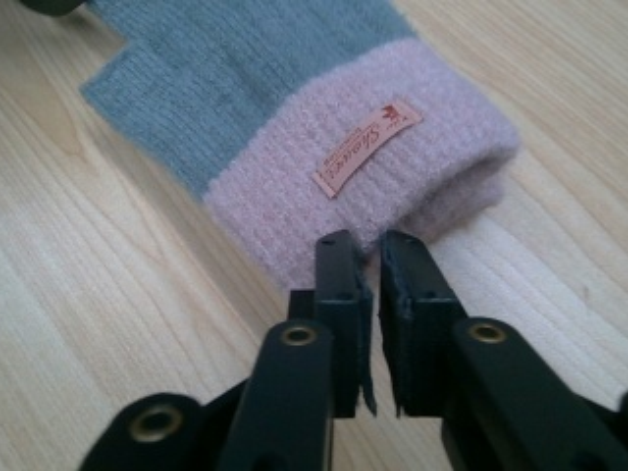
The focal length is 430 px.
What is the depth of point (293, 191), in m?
0.096
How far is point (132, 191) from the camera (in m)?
0.149
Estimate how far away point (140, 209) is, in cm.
14.7
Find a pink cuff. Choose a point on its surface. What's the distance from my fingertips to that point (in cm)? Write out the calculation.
Where the fingertips would meet: pixel (362, 260), depth ~ 11.2 cm
Pink cuff: pixel (356, 167), depth ~ 9.2 cm
Forward = object depth - fingertip depth = 9.2 - 11.2 = -2.0 cm
Right of the fingertips ~ -0.3 cm
Down from the fingertips ~ -2.1 cm
Total distance = sqrt(forward**2 + right**2 + down**2) = sqrt((-2.0)**2 + (-0.3)**2 + (-2.1)**2) = 2.9 cm
